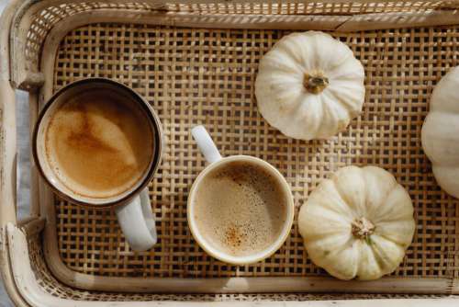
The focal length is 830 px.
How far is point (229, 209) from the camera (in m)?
0.599
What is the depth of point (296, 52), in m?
0.600
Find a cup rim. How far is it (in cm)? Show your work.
Pixel: (151, 165)
Endpoints: (34, 127), (160, 159)
Size in pixels = √((160 - 34)² + (159 - 127)²) = 130 px
Actual size ≈ 9.0 cm
Distance from the camera = focal length × actual size / size in pixels = 830 × 9.0 / 130 = 57.5 cm
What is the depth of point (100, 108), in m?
0.589
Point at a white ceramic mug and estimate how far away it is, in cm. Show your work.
Pixel: (123, 201)
Endpoints: (66, 85), (151, 245)
Size in pixels = √((151 - 66)² + (245 - 85)²) = 181 px
Actual size ≈ 12.6 cm
Distance from the camera = focal length × actual size / size in pixels = 830 × 12.6 / 181 = 57.8 cm
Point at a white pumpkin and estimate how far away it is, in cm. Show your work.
Pixel: (357, 223)
Endpoints: (315, 263), (399, 185)
Size in pixels = √((399 - 315)² + (263 - 185)²) = 115 px
Actual size ≈ 8.4 cm
Distance from the camera = focal length × actual size / size in pixels = 830 × 8.4 / 115 = 60.6 cm
